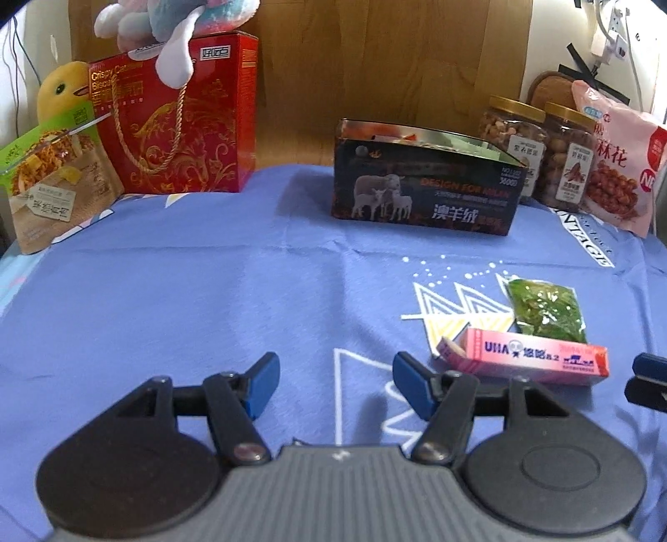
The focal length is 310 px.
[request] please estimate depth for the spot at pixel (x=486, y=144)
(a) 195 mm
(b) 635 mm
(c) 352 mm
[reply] (c)
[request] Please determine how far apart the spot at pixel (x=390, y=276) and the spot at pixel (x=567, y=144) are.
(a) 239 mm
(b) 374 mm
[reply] (b)
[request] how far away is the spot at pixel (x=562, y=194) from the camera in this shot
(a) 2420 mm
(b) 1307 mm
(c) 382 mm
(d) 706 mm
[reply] (c)
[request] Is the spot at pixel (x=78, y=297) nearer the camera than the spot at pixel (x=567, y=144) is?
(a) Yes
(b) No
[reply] (a)
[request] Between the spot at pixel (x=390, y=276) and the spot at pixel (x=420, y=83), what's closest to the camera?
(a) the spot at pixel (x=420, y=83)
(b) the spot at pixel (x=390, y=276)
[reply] (b)
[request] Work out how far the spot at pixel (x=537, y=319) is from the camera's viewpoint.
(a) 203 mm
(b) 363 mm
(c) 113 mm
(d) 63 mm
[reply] (a)
